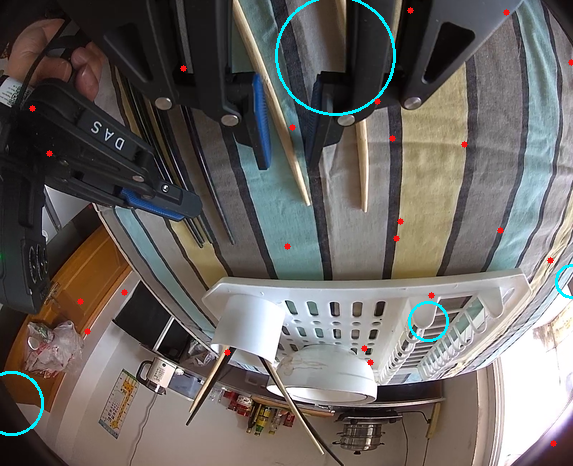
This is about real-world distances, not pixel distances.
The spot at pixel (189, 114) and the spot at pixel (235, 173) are 55 millimeters apart.
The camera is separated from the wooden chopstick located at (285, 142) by 125 millimeters.
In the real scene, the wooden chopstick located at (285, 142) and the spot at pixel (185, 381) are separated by 1573 millimeters, point to point.
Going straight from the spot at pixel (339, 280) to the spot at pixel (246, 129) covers 149 millimeters.
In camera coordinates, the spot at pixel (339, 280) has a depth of 185 millimeters.
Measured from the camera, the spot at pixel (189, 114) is 127 millimeters away.
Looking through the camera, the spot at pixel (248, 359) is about 207 millimeters away.
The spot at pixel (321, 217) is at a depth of 152 millimeters.
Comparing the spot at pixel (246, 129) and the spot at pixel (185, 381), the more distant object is the spot at pixel (185, 381).
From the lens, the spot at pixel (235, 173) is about 147 millimeters away.
